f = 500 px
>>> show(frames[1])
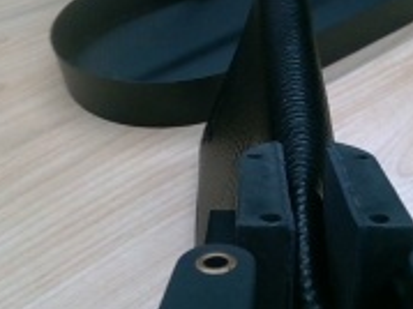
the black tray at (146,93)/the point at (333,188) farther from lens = black tray at (146,93)
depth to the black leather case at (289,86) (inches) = 5.7
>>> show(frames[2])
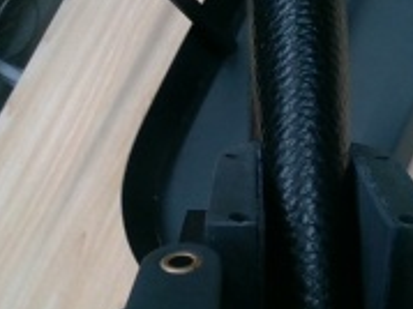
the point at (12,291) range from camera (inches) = 14.5
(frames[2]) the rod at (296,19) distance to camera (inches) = 4.2
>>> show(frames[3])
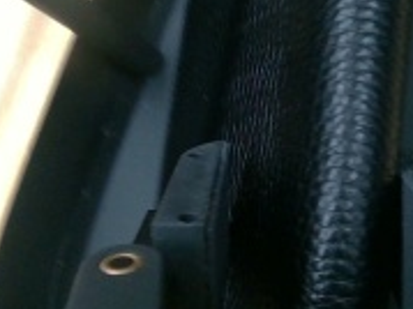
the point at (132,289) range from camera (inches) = 2.6
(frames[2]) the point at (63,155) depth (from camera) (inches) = 15.6
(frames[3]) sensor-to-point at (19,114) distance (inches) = 9.3
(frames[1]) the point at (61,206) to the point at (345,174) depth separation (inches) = 6.3
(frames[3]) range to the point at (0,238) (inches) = 6.7
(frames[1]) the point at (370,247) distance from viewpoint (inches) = 2.9
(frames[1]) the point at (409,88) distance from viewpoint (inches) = 11.5
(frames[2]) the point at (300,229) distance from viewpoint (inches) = 3.6
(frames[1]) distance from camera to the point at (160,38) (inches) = 14.3
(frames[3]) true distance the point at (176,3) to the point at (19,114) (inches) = 3.6
